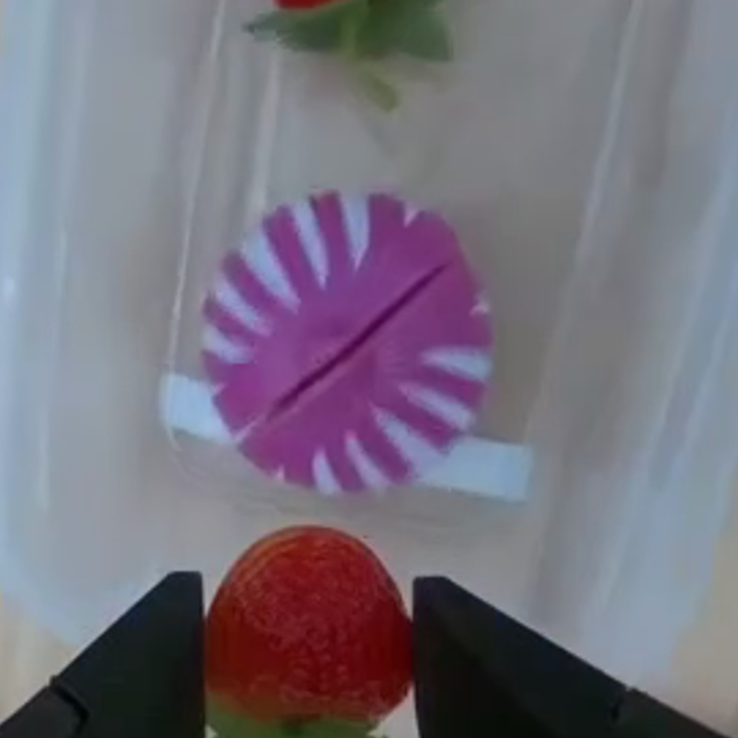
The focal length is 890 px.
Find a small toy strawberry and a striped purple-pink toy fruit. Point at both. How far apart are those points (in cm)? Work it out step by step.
Small toy strawberry: at (356, 15), depth ~ 15.6 cm
Striped purple-pink toy fruit: at (345, 315), depth ~ 14.5 cm
Gap across the image ~ 5.5 cm
Depth gap = 15.6 - 14.5 = 1.1 cm
Distance = sqrt(gap across the image**2 + depth gap**2) = sqrt(5.5**2 + 1.1**2) = 5.6 cm
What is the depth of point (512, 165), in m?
0.175
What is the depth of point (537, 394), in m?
0.184
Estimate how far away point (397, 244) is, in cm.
14.6
